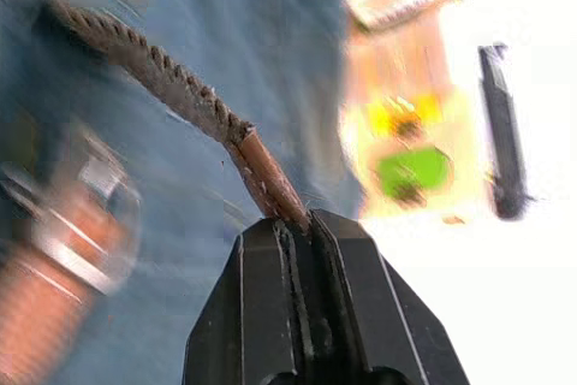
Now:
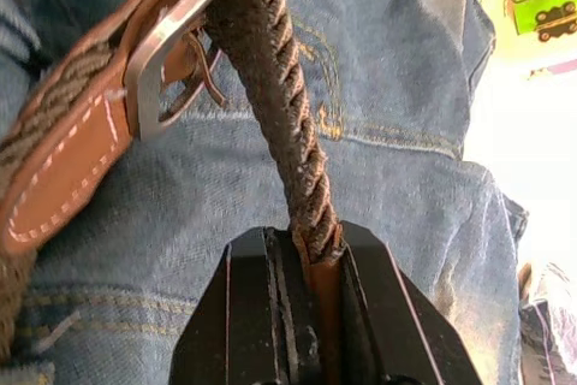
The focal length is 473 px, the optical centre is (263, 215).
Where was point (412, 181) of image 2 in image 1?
hidden
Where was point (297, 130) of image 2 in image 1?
moved
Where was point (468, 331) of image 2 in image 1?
out of view
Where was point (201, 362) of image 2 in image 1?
on the gripper
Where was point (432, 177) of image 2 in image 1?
hidden
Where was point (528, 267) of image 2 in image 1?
out of view
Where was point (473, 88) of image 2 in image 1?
hidden
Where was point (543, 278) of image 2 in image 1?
out of view
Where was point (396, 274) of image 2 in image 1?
on the gripper
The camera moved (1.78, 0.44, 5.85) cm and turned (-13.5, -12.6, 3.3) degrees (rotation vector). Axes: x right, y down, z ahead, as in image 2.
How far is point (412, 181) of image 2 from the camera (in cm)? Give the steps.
Same point in image 1: hidden, so can't triangulate
Depth ≈ 25.8 cm
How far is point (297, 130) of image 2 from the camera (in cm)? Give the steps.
Same point in image 1: it moved, so can't triangulate
Depth ≈ 7.9 cm
